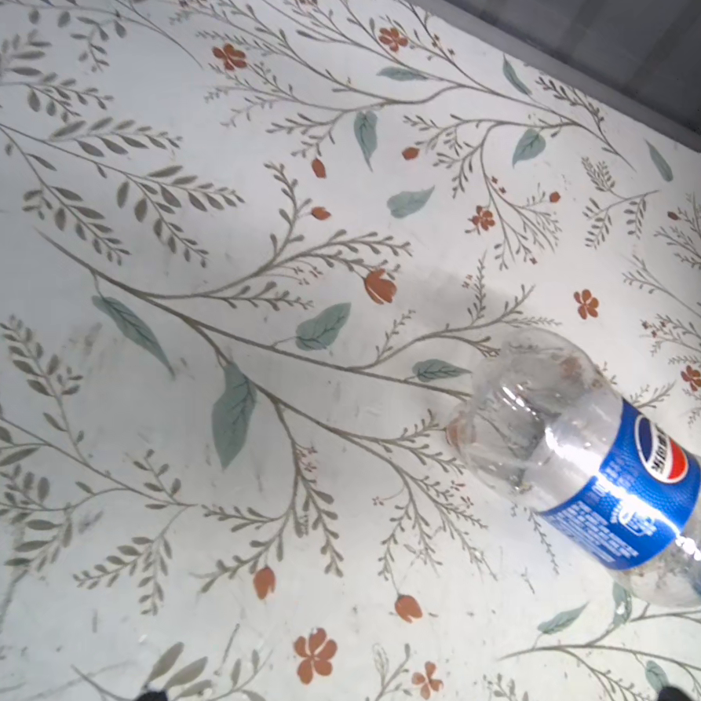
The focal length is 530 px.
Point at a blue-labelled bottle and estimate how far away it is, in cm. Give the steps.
Position in the image: (561, 446)
Edges: (585, 550), (670, 438)
Apparent size = sqrt((670 - 585)^2 + (550 - 438)^2) = 141 px
True size: about 5.2 cm
Depth = focal length * true size / apparent size = 530 * 5.2 / 141 = 19.5 cm
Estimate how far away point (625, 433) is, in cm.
19.6
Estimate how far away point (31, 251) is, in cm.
20.1
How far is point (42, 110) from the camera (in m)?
0.217
